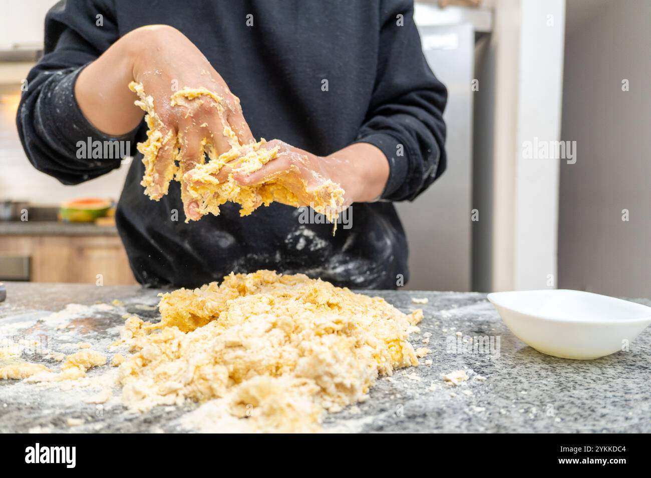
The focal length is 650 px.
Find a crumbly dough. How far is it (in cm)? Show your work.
Location: (264, 348)
Edge pixels: (123, 361), (405, 341)
Span in the image = sqrt((405 - 123)^2 + (361 - 341)^2) = 283 px
Real span ≈ 25.0 cm
Distance = focal length * real span / span in the image = 650 * 25.0 / 283 = 57.4 cm
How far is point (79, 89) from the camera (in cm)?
76.6
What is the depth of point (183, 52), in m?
0.683
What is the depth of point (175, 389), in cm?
54.4
